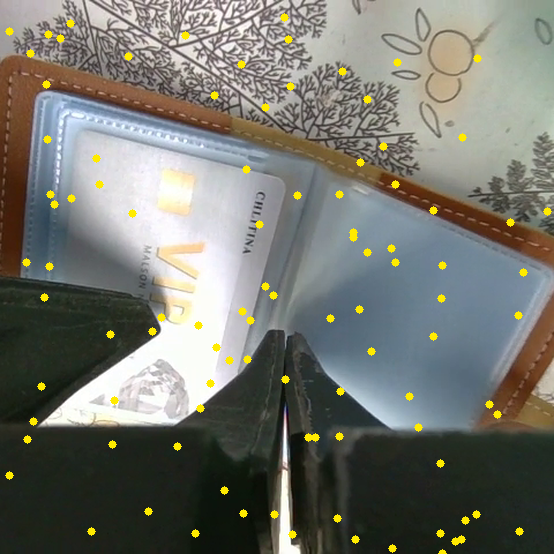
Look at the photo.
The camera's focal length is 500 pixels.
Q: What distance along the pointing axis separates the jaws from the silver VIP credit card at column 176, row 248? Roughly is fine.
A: 12mm
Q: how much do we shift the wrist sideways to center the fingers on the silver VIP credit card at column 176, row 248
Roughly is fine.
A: 30mm to the left
